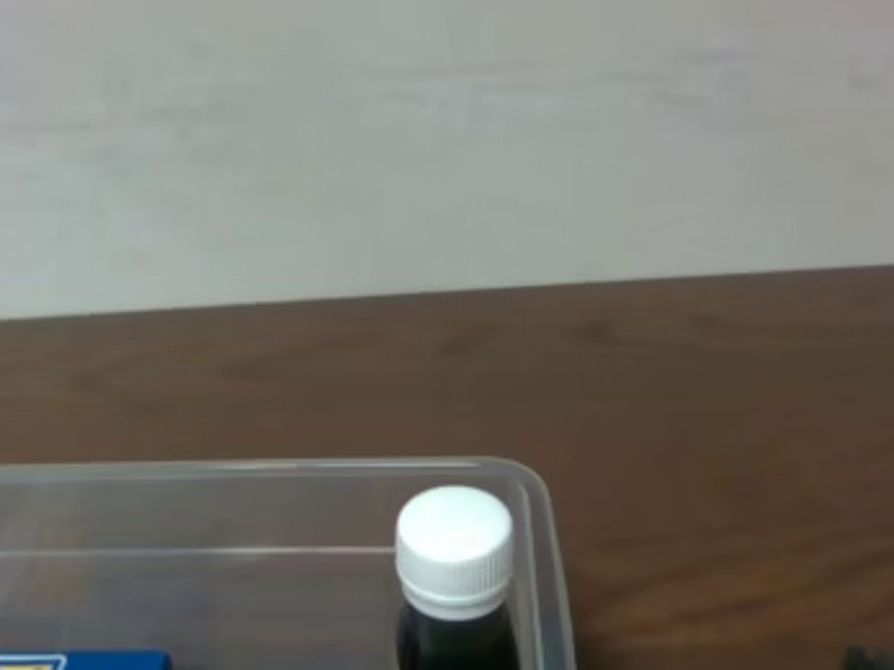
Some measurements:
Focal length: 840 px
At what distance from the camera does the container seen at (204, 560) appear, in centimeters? 27.9cm
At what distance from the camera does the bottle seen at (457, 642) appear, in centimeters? 19.8cm
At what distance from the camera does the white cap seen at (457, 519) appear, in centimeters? 19.9cm
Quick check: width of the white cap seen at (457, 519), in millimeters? 26mm
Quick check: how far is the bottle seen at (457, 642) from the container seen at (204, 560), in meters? 0.114m
